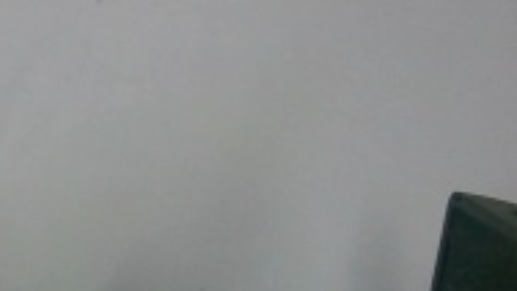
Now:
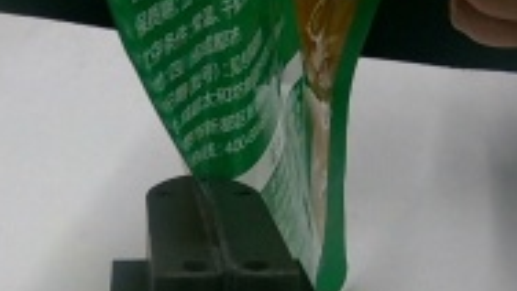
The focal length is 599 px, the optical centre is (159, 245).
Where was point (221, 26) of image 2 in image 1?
out of view
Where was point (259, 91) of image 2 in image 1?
out of view
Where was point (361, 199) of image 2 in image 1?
out of view
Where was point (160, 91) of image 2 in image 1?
moved
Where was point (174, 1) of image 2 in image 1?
out of view
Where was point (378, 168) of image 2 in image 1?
out of view
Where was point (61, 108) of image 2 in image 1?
out of view
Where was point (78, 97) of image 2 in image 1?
out of view
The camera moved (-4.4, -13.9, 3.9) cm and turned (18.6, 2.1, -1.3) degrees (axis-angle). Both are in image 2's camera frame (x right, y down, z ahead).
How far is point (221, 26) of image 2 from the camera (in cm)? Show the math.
In image 1: out of view, so can't triangulate
Depth by eye ≈ 9.6 cm
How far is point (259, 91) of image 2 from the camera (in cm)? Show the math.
In image 1: out of view, so can't triangulate
Depth by eye ≈ 11.0 cm
